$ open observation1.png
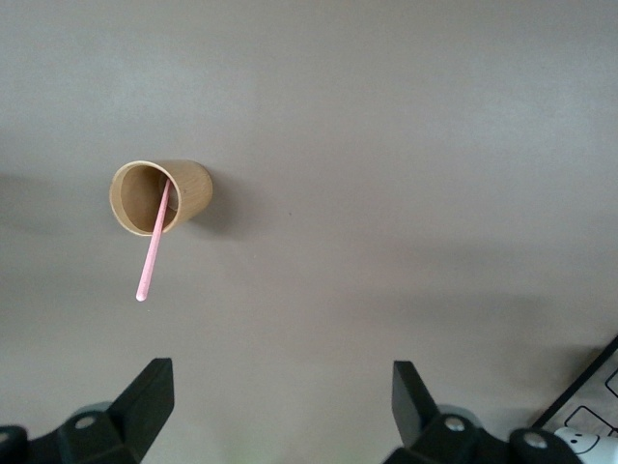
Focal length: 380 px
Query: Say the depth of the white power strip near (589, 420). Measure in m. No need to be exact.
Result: 0.58 m
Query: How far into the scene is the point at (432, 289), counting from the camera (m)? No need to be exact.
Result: 0.55 m
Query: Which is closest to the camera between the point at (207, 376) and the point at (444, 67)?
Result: the point at (444, 67)
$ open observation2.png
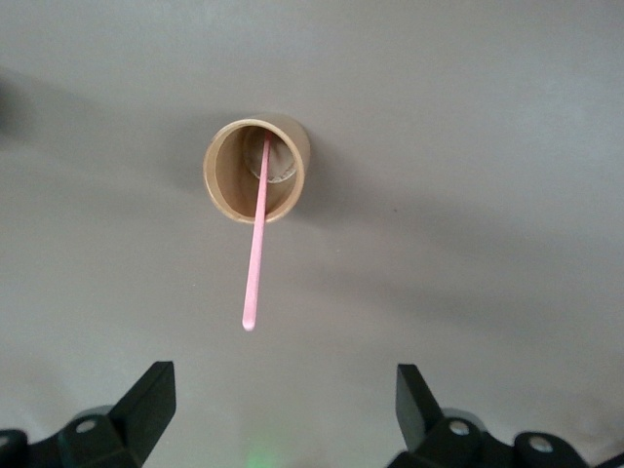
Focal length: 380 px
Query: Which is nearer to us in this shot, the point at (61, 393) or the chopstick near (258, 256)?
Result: the chopstick near (258, 256)
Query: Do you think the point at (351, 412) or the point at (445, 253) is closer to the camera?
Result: the point at (445, 253)
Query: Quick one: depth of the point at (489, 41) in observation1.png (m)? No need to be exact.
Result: 0.48 m
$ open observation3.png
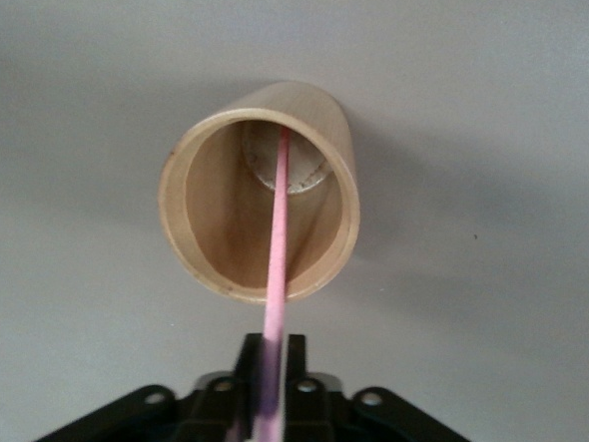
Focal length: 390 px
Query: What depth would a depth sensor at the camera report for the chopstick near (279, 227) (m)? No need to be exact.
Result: 0.18 m
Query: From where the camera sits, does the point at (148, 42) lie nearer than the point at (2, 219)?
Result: yes
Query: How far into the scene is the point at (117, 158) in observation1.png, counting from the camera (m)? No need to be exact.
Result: 0.52 m
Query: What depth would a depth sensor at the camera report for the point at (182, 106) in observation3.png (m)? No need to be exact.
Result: 0.26 m
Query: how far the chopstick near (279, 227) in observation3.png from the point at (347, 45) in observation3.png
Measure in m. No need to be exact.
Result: 0.13 m
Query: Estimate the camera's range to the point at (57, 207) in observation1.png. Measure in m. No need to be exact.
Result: 0.53 m
